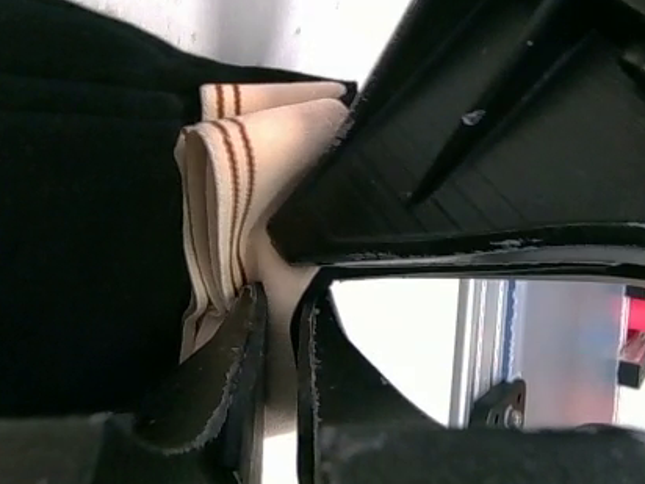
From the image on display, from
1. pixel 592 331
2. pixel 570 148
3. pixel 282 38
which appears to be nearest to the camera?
pixel 570 148

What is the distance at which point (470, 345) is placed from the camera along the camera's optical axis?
1.044ft

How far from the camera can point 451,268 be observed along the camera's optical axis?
0.428 ft

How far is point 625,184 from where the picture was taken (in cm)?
9.1

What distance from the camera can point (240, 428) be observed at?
0.073 m

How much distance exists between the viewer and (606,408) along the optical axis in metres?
0.698

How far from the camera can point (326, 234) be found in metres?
0.124

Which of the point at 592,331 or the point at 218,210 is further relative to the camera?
the point at 592,331

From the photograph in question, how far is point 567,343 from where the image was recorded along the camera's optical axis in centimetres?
51.3

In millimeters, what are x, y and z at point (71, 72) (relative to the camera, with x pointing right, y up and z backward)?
(-49, 33, -116)

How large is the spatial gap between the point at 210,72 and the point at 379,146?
5.0 cm

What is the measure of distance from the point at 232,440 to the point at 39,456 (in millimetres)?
33

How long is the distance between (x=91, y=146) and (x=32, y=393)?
49 mm

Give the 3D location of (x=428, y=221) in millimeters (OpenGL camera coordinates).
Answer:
(19, 4, -112)

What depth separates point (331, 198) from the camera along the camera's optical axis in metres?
0.125

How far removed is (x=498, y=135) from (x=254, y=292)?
6.3 cm

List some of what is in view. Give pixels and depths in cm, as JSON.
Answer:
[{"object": "black underwear", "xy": [2, 209], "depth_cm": 10.8}]

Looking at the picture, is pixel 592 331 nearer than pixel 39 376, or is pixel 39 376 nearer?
pixel 39 376
